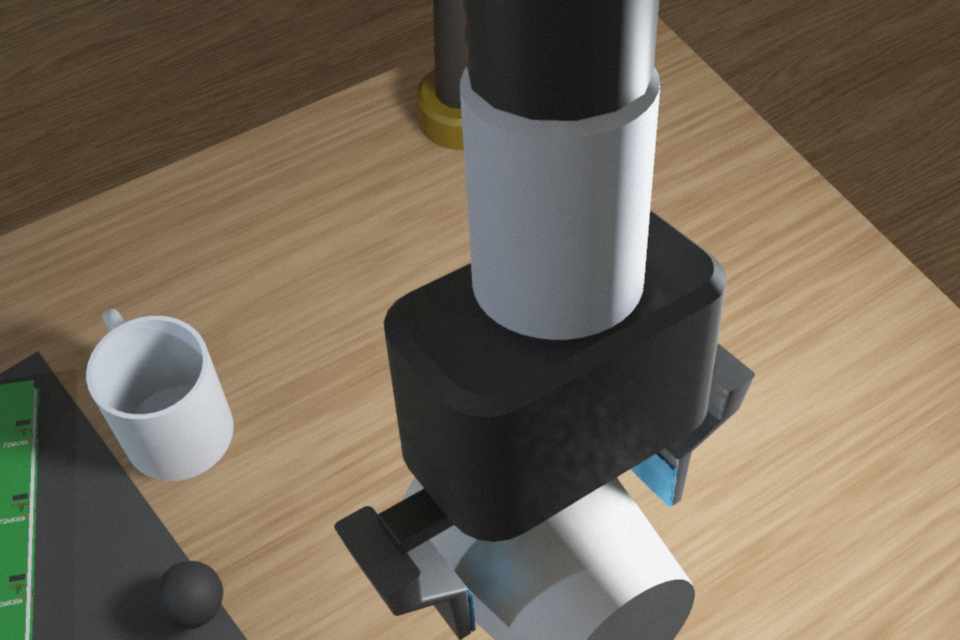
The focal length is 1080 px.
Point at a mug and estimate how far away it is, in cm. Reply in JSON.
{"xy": [153, 383], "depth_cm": 72.8}
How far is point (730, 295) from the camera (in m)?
0.794
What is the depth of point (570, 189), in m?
0.234
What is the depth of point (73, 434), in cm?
72.4
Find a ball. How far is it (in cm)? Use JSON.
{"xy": [188, 595], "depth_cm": 62.7}
